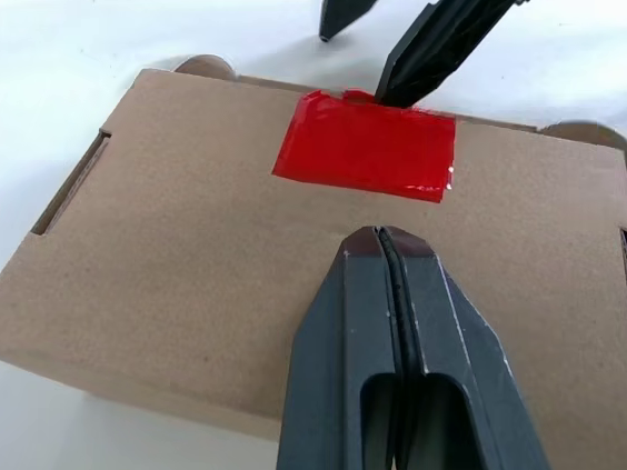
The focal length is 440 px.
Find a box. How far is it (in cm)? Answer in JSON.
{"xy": [159, 288], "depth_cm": 10.1}
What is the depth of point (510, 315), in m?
0.10
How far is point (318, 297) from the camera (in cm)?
7.5
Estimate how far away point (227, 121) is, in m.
0.13
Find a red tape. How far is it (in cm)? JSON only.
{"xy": [349, 141], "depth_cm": 12.9}
